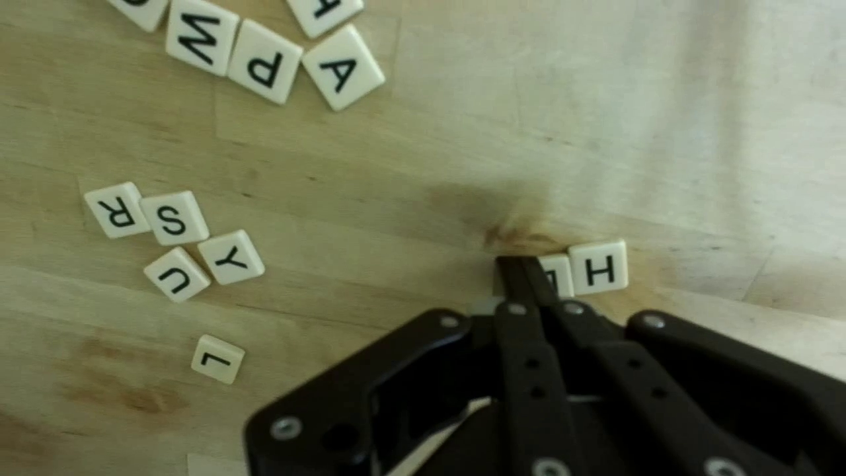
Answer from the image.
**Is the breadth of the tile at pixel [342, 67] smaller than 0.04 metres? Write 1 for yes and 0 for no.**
1

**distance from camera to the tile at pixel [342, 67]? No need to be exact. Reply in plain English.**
The tile at pixel [342, 67] has a depth from the camera of 14 centimetres.

